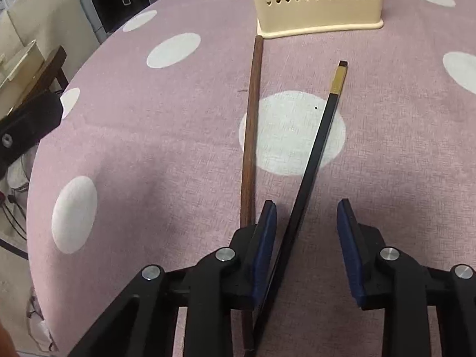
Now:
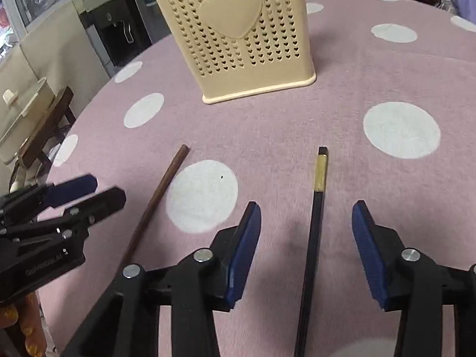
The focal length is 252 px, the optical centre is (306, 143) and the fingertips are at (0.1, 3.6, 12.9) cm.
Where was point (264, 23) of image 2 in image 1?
out of view
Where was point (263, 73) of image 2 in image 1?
[337, 9]
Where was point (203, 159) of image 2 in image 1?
[282, 91]
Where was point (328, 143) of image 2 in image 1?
[422, 80]
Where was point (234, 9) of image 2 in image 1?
out of view
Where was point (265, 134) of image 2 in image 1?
[355, 67]
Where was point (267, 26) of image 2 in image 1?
out of view
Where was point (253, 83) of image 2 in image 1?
[323, 20]
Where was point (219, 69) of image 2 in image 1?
out of view
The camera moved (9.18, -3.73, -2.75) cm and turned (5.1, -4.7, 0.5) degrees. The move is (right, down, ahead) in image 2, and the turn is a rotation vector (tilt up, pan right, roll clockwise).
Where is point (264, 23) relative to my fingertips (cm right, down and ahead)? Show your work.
In image 1: out of view, so can't triangulate
Depth by eye ≈ 21.1 cm
Right of the camera ≈ -3.9 cm
Down from the camera ≈ -11.0 cm
Offset = (right, down, depth) - fingertips = (-3.9, -11.0, 21.1) - (0.1, 3.6, 12.9) = (-4.0, -14.6, 8.2) cm
Between the fingers? no
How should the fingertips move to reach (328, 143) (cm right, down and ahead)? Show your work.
In image 1: (422, 80)
Lens distortion: too large to triangulate
Depth by eye ≈ 21.2 cm
Right of the camera = (x - centre x) × depth / focal length = (328 - 306) × 21.2 / 252 = 1.9 cm
Down from the camera = (y - centre y) × depth / focal length = (143 - 143) × 21.2 / 252 = 0.0 cm
Offset = (right, down, depth) - fingertips = (1.9, 0.0, 21.2) - (0.1, 3.6, 12.9) = (1.8, -3.6, 8.3) cm
Between the fingers? no
